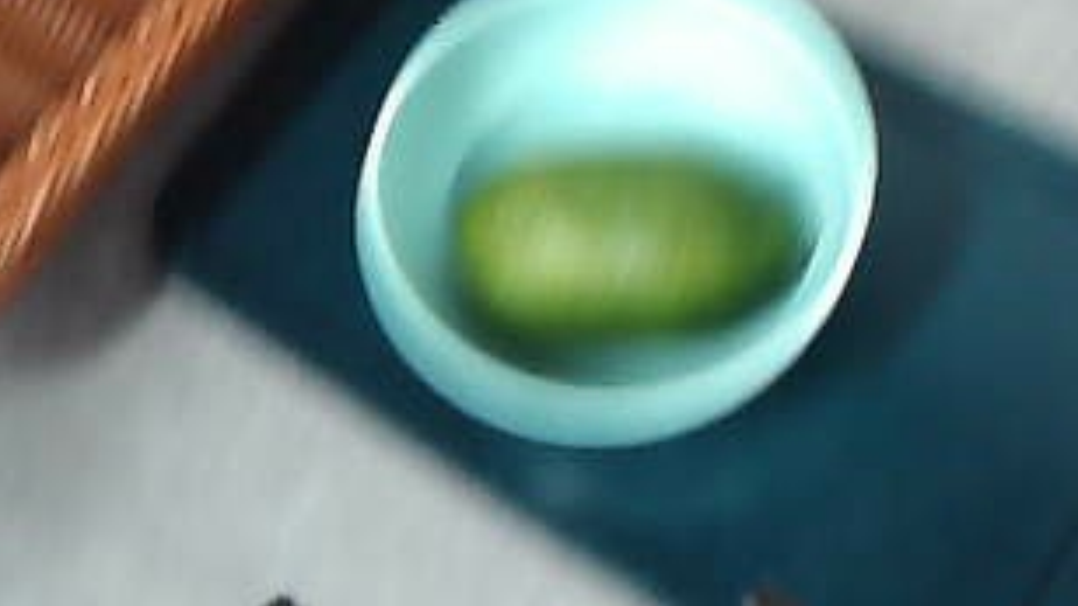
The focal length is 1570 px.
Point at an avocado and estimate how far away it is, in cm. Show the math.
Position in the image: (621, 246)
Edges: (449, 264), (799, 264)
Apparent span = 799 − 449 = 350 px
Physical span ≈ 8.4 cm
Distance = focal length × physical span / apparent span = 1570 × 8.4 / 350 = 37.7 cm
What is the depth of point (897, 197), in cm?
41.3
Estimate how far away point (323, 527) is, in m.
0.412
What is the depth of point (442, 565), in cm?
40.4
